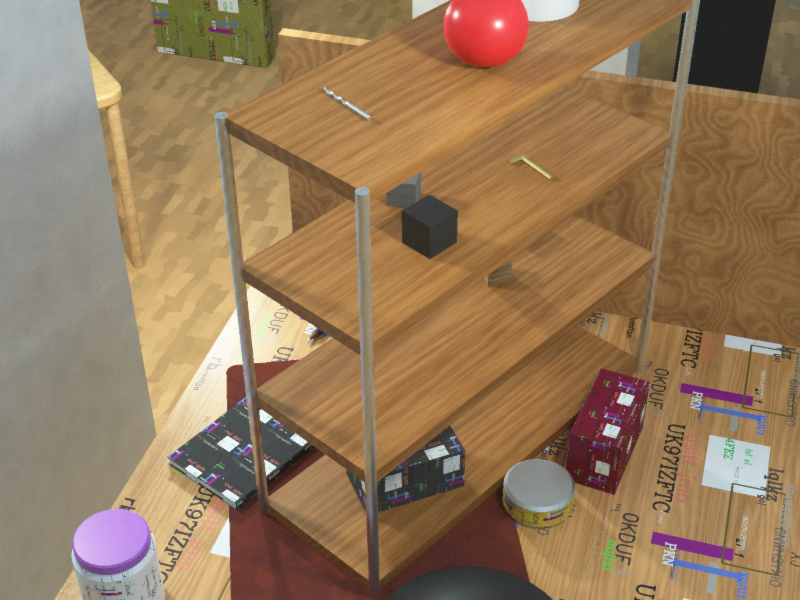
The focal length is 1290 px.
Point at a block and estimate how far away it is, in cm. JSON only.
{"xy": [429, 226], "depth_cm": 129.7}
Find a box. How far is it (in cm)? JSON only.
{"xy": [607, 430], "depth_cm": 153.8}
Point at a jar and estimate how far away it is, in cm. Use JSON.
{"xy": [117, 558], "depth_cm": 135.2}
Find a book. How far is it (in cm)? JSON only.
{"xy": [231, 454], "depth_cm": 160.6}
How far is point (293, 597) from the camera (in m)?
1.45
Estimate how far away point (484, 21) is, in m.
1.22
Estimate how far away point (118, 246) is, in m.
2.04
